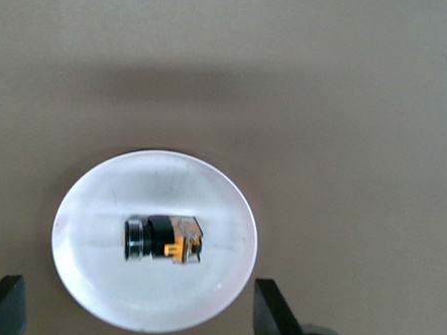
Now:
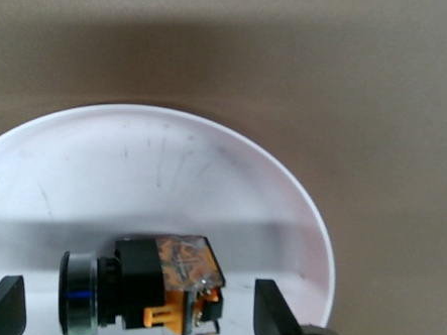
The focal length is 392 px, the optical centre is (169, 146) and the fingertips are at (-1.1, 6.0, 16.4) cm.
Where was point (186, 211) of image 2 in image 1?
[184, 202]
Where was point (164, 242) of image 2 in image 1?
[173, 218]
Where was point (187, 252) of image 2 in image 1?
[184, 223]
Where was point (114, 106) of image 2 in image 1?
[153, 151]
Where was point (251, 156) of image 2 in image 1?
[218, 177]
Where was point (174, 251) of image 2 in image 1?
[178, 222]
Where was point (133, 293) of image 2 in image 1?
[159, 238]
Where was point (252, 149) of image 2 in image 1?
[217, 173]
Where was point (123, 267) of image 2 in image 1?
[154, 227]
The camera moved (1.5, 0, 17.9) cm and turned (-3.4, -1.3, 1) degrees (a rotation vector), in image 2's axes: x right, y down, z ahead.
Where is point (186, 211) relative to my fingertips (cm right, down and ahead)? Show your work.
In image 1: (184, 202)
Lens distortion: small
Without the rotation = (184, 202) rotated by (3.4, 1.3, -1) degrees = (194, 178)
Parallax in y = 178 - 211 = -33 px
Pixels from centre = 178 - 146 = 32 px
Depth = (focal length × move down - pixels from centre × move ahead) / parallax = (392 × 0 - 32 × 17.9) / (-33) = (0 - 572.8) / (-33) = -572.8 / (-33) = 17.4 cm
Right of the camera = (x - centre x) × depth / focal length = (186 - 169) × 17.4 / 392 = 0.8 cm
Down from the camera = (y - centre y) × depth / focal length = (211 - 146) × 17.4 / 392 = 2.9 cm
From the fingertips = (right, down, depth) - fingertips = (0.8, 2.9, 17.4) - (-1.1, 6.0, 16.4) = (1.9, -3.1, 1.0) cm
Between the fingers? no
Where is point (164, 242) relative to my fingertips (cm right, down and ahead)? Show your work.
In image 1: (173, 218)
Lens distortion: small
Without the rotation = (173, 218) rotated by (3.4, 1.3, -1) degrees = (183, 194)
Parallax in y = 194 - 242 = -48 px
Pixels from centre = 194 - 146 = 48 px
Depth = (focal length × move down - pixels from centre × move ahead) / parallax = (392 × 0 - 48 × 17.9) / (-48) = (0 - 859.2) / (-48) = -859.2 / (-48) = 17.9 cm
Right of the camera = (x - centre x) × depth / focal length = (164 - 169) × 17.9 / 392 = -0.2 cm
Down from the camera = (y - centre y) × depth / focal length = (242 - 146) × 17.9 / 392 = 4.4 cm
From the fingertips = (right, down, depth) - fingertips = (-0.2, 4.4, 17.9) - (-1.1, 6.0, 16.4) = (0.9, -1.6, 1.5) cm
Between the fingers? no
